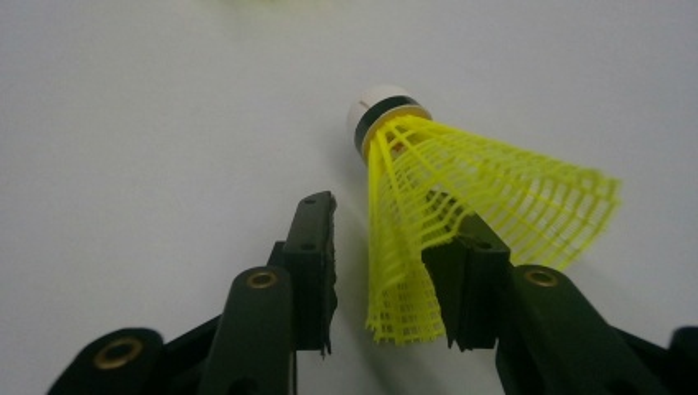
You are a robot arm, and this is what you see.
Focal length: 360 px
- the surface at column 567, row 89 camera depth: 15.7 cm.
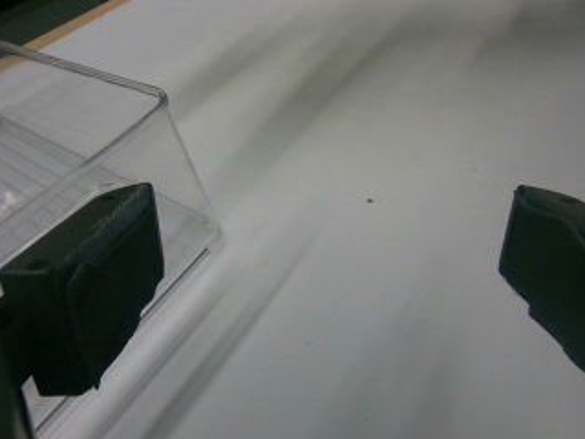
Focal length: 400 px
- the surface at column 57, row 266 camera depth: 6.5 cm.
